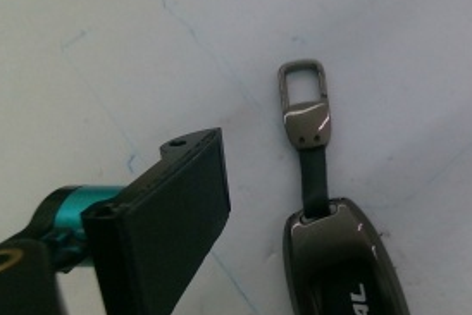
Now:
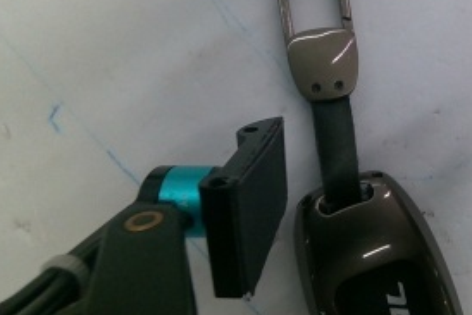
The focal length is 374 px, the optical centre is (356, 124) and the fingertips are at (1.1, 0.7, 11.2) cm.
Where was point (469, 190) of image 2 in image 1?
[416, 216]
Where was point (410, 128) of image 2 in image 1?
[371, 170]
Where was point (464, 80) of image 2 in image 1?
[409, 135]
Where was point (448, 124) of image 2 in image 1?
[399, 167]
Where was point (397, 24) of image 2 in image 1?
[360, 99]
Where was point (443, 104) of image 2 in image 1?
[394, 152]
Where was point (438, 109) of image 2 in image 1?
[391, 156]
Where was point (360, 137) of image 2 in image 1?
[332, 175]
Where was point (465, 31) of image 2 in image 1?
[409, 102]
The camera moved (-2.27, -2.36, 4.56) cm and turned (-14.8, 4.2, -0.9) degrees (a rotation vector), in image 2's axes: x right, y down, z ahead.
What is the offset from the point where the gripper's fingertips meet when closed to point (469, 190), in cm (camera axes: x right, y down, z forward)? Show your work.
Match in image 1: (416, 216)
Lens distortion: small
Without the rotation = (416, 216) rotated by (14.8, -4.2, 0.9) degrees = (386, 118)
Parallax in x = 386 - 469 = -83 px
Pixels from centre = 386 - 356 = 30 px
Depth = (focal length * move right - pixels from centre * move ahead) / parallax = (374 * (-2.27) - 30 * 4.56) / (-83) = (-848.98 - 136.8) / (-83) = -985.78 / (-83) = 11.9 cm
Right of the camera = (x - centre x) * depth / focal length = (469 - 356) * 11.9 / 374 = 3.6 cm
Down from the camera = (y - centre y) * depth / focal length = (190 - 124) * 11.9 / 374 = 2.1 cm
Offset = (right, down, depth) - fingertips = (3.6, 2.1, 11.9) - (1.1, 0.7, 11.2) = (2.5, 1.4, 0.7) cm
Between the fingers? maybe
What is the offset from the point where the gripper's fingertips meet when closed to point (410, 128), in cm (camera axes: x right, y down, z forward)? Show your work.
Match in image 1: (371, 170)
Lens distortion: small
Without the rotation = (371, 170) rotated by (14.8, -4.2, 0.9) degrees = (343, 73)
Parallax in x = 343 - 410 = -67 px
Pixels from centre = 343 - 356 = -13 px
Depth = (focal length * move right - pixels from centre * move ahead) / parallax = (374 * (-2.27) - (-13) * 4.56) / (-67) = (-848.98 - (-59.28)) / (-67) = -789.7 / (-67) = 11.8 cm
Right of the camera = (x - centre x) * depth / focal length = (410 - 356) * 11.8 / 374 = 1.7 cm
Down from the camera = (y - centre y) * depth / focal length = (128 - 124) * 11.8 / 374 = 0.1 cm
Offset = (right, down, depth) - fingertips = (1.7, 0.1, 11.8) - (1.1, 0.7, 11.2) = (0.6, -0.6, 0.6) cm
Between the fingers? maybe
